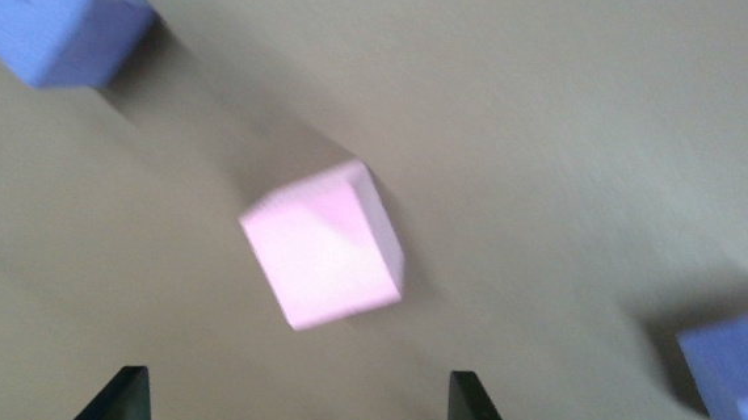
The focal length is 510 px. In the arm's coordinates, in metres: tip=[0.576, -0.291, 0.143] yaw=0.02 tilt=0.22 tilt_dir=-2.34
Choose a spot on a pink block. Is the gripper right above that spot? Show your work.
Pink block: at (320, 234)
Going straight down, the gripper lands at: (338, 291)
Error right in the image ≈ -0.008 m
Error up in the image ≈ 0.028 m
Image right, in the arm's axes = (cos(yaw), sin(yaw)) = (cos(0.02), sin(0.02)) = (1.000, 0.020)
Image up, in the arm's axes = (-sin(yaw), cos(yaw)) = (-0.020, 1.000)
Move = error right * image right + error up * image up = -0.008 * (1.000, 0.020) + 0.028 * (-0.020, 1.000) = (-0.009, 0.028) m
Target = tip + move = (0.576, -0.291) + (-0.009, 0.028) = (0.567, -0.263) m
Distance to move = sqrt((-0.009)^2 + 0.028^2) = 0.029 m
Lined up (within 0.02 m)? 0.029 >= 0.02, so no
